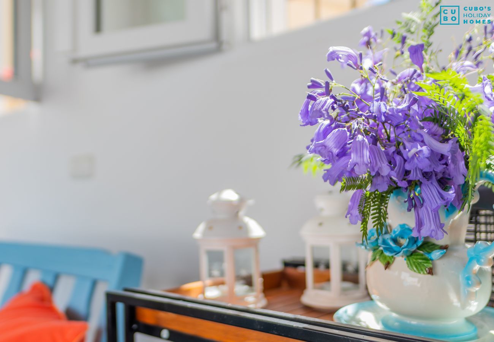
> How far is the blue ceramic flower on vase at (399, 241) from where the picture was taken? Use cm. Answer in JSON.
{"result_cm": 104.1}
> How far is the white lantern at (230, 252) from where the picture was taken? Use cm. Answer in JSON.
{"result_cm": 130.7}
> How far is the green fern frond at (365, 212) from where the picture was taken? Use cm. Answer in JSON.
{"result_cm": 100.7}
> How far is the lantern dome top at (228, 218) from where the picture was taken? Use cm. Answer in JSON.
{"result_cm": 133.5}
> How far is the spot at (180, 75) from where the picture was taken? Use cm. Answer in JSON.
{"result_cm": 189.0}
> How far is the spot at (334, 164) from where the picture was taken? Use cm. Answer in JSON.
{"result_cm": 99.8}
